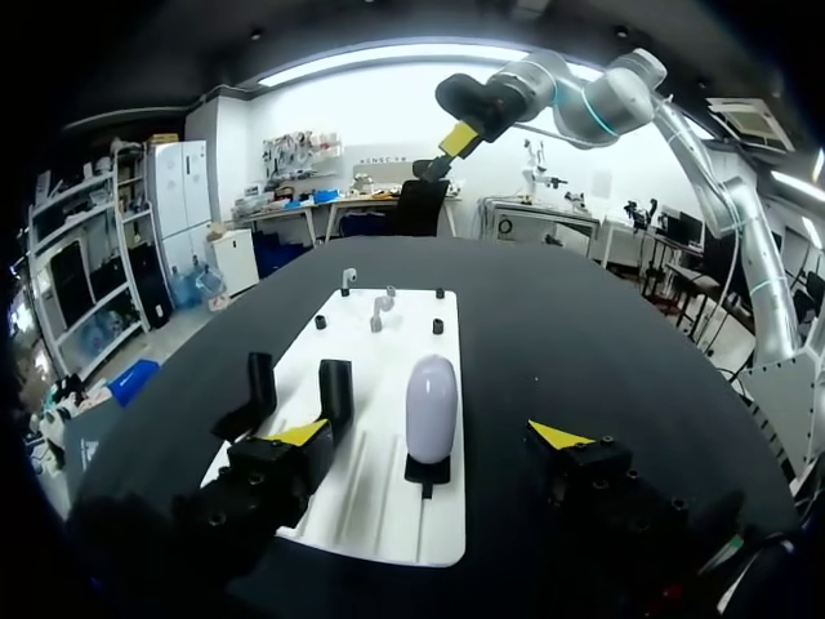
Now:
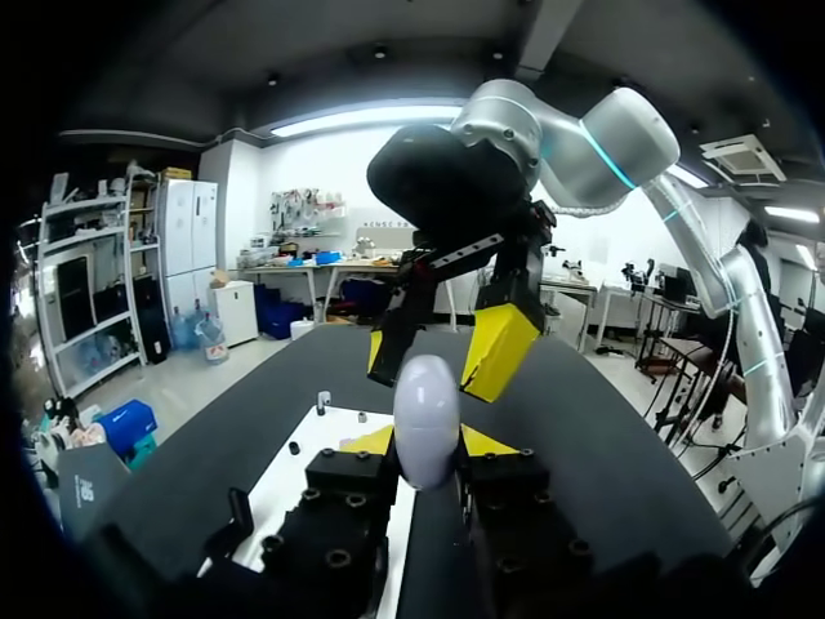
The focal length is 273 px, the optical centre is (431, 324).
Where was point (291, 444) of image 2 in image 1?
[318, 317]
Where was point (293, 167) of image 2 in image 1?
[283, 114]
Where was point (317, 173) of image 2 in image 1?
[310, 116]
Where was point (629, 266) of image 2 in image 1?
[632, 204]
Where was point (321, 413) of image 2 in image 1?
[346, 294]
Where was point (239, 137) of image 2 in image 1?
[224, 93]
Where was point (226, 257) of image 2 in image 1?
[220, 211]
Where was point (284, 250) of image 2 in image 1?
[279, 195]
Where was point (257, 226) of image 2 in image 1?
[249, 177]
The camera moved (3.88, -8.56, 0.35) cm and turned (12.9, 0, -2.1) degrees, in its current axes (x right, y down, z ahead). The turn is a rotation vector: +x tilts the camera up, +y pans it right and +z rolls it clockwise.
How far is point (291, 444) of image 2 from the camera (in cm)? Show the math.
Same point in image 1: (318, 317)
Lens distortion: too large to triangulate
Estimated depth ~ 25.6 cm
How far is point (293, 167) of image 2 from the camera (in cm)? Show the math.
Same point in image 1: (283, 114)
Lens distortion: too large to triangulate
Estimated depth ~ 286.8 cm
